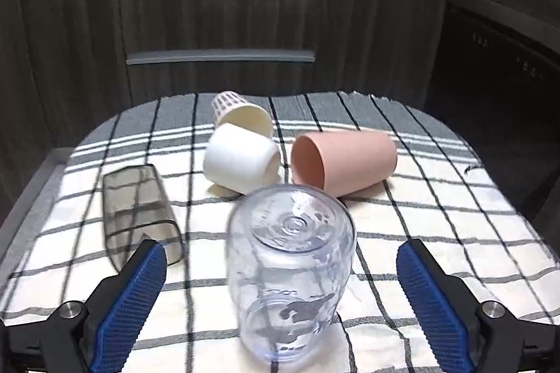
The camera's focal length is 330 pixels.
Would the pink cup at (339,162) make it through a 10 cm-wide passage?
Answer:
yes
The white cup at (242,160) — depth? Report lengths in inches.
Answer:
approximately 12.5 in
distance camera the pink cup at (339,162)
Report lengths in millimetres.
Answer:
approximately 311 mm
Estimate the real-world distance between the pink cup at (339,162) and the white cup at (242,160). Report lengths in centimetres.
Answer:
approximately 9.4 cm
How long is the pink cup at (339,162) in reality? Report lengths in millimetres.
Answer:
approximately 117 mm
